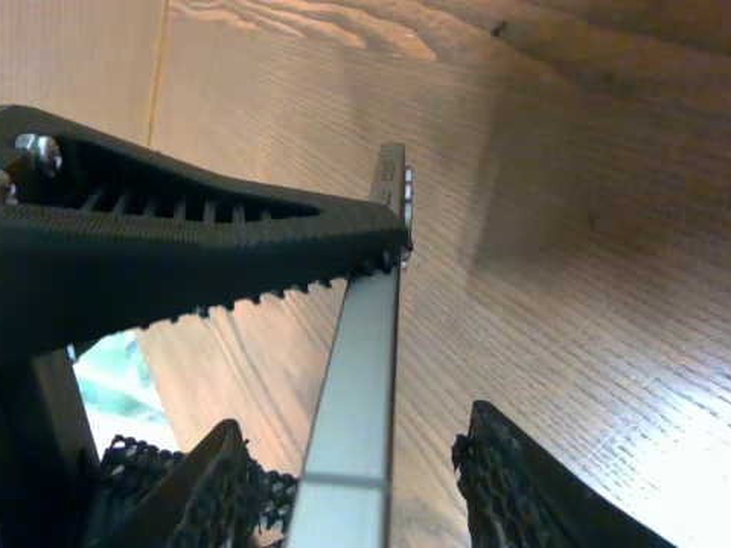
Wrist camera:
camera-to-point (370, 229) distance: 8.1 centimeters
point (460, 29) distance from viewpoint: 22.2 centimeters
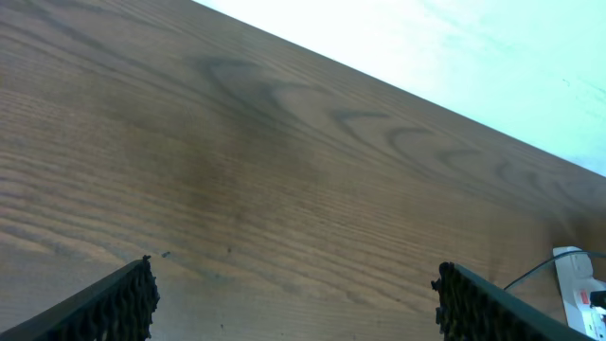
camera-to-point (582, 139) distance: 59.6 centimeters
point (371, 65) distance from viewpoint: 49.4 centimeters
